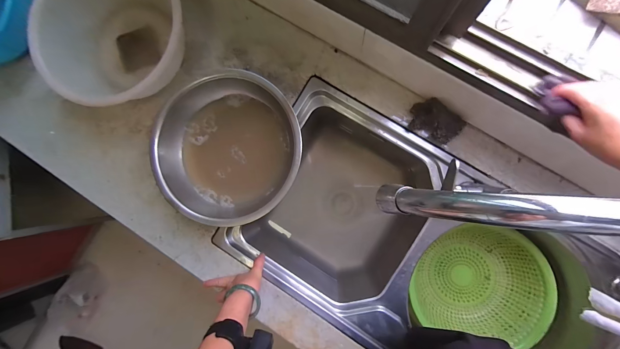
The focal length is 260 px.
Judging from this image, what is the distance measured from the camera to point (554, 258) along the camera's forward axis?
58.6 centimetres

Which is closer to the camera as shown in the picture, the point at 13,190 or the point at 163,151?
the point at 163,151

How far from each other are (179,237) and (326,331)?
1.251ft

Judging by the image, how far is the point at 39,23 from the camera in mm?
541

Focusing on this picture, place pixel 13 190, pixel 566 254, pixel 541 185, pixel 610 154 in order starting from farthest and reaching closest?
pixel 13 190 → pixel 566 254 → pixel 541 185 → pixel 610 154

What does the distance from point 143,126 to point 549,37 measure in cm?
78.7

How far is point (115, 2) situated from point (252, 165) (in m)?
0.471

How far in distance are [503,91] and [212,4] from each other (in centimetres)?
61.2

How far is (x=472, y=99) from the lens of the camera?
1.489 ft

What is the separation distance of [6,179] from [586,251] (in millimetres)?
1479

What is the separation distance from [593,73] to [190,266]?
2.626 feet

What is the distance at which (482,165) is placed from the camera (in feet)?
1.724

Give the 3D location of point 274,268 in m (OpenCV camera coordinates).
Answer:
(-0.079, 0.209, 0.576)

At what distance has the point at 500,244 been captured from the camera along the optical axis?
67.0cm

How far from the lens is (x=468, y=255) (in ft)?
2.323

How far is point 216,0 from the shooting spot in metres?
0.590

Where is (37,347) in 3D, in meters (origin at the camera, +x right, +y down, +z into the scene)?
(-1.501, 0.953, 1.435)

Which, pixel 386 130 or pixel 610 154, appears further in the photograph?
pixel 386 130

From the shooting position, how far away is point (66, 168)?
2.094 ft

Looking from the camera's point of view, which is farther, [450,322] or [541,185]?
[450,322]

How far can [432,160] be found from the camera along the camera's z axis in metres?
0.548

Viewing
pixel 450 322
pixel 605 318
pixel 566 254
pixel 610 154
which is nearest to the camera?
pixel 610 154

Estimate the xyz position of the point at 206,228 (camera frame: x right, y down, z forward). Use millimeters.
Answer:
(-229, 120, 578)
